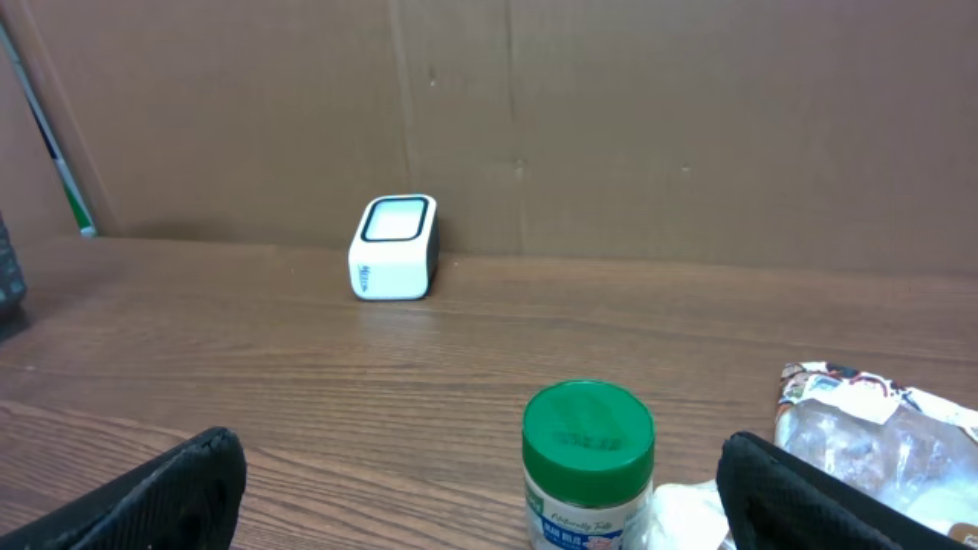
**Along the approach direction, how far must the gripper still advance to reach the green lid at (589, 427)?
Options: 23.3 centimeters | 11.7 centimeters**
11.7 centimeters

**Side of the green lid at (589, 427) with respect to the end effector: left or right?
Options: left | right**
right

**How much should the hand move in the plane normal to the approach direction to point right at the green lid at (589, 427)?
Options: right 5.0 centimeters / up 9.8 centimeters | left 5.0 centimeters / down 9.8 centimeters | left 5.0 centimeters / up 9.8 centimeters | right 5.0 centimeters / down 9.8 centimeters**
right 5.0 centimeters / down 9.8 centimeters

